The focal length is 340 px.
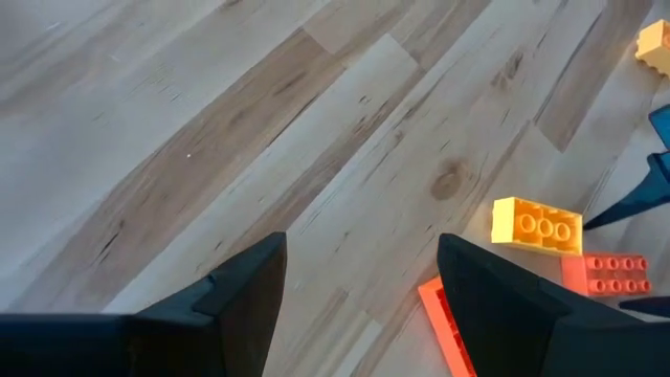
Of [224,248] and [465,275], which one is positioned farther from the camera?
[224,248]

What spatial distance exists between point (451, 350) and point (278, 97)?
7.71 inches

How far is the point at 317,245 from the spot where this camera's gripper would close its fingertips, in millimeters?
108

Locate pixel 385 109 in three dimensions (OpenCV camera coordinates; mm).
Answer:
(35, -59, 244)

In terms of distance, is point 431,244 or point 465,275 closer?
point 465,275

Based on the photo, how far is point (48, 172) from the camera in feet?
0.587

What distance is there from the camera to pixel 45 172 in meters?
0.178

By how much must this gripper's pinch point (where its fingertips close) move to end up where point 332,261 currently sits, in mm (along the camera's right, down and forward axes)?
(-13, 25, 105)

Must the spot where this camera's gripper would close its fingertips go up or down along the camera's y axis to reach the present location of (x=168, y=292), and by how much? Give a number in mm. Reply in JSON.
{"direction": "down", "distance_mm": 37}

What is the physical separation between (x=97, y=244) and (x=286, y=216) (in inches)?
4.03

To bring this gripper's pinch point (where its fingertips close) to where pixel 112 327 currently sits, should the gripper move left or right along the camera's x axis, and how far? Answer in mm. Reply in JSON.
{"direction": "left", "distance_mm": 33}

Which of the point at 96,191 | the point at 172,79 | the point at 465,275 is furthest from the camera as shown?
the point at 172,79

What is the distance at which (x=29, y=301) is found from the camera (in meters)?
0.168

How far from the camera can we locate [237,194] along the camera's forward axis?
8.07 inches

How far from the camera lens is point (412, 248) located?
23.3 cm

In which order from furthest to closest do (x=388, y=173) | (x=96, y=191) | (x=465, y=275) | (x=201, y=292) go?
(x=388, y=173)
(x=96, y=191)
(x=465, y=275)
(x=201, y=292)

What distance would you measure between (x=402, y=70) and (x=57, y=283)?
25.1 cm

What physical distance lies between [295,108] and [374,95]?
5.9cm

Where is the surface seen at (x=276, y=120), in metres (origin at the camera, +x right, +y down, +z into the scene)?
(-0.039, -0.046, 0.220)

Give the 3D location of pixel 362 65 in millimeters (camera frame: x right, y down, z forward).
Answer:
(18, -91, 245)

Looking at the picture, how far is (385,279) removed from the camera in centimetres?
22.3

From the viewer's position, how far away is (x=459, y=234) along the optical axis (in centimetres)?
24.5

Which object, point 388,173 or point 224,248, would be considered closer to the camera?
point 224,248

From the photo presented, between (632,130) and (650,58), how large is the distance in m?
0.079

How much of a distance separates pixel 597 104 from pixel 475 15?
0.143 metres

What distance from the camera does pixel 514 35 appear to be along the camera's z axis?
0.294m

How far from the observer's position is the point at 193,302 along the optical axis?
0.205 feet
